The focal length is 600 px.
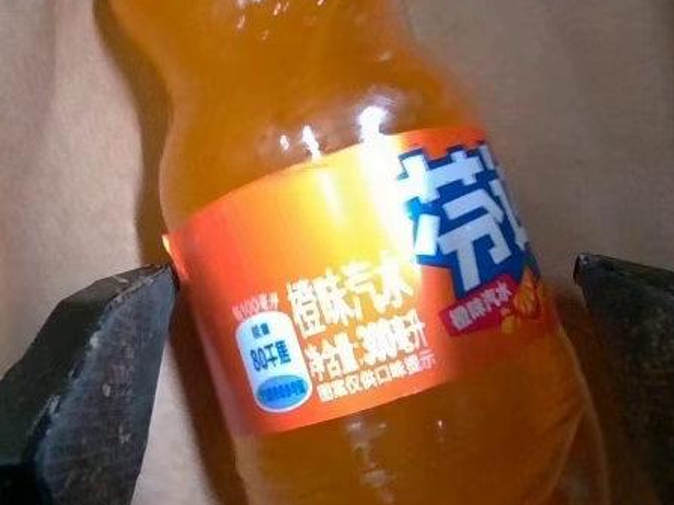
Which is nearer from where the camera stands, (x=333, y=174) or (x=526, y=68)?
(x=333, y=174)

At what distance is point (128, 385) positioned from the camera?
79mm

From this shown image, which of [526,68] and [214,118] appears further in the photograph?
[526,68]

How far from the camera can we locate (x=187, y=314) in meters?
0.108

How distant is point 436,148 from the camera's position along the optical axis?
9.5 cm

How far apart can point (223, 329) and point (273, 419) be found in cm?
1.5

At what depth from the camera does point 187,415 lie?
10.5cm

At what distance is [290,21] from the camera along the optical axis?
0.325ft

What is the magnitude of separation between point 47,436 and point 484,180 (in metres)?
0.073

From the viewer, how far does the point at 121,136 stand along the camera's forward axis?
116 mm

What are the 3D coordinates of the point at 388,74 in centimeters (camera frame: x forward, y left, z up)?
(10.0, -0.9, 3.0)

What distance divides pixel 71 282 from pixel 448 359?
6.5cm

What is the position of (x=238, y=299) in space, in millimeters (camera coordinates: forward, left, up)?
(90, 15, -7)

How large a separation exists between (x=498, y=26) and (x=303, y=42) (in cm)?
6.1

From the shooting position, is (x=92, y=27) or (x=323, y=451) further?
(x=92, y=27)

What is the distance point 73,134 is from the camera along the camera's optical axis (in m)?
0.109

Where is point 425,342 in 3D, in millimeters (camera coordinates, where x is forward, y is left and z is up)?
(86, -13, -13)

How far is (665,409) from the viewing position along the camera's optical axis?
0.080m

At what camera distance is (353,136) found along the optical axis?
9.3 centimetres

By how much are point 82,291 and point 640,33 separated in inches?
5.19

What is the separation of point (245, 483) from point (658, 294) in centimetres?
6.7
